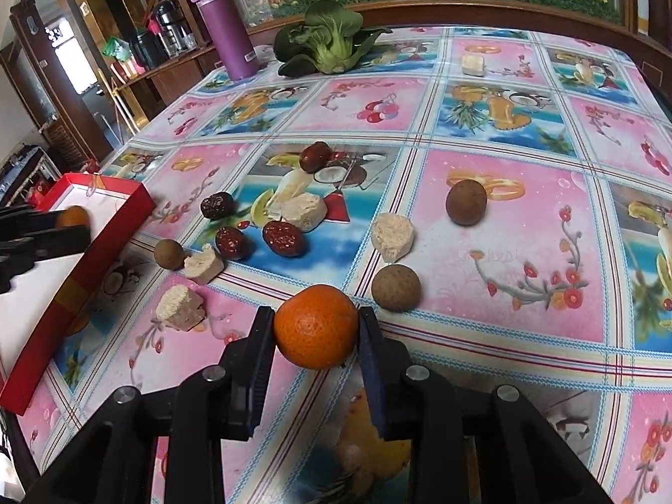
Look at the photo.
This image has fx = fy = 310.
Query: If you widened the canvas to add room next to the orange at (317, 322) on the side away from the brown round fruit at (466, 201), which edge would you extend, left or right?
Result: left
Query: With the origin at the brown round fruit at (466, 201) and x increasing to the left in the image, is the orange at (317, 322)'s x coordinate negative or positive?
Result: positive
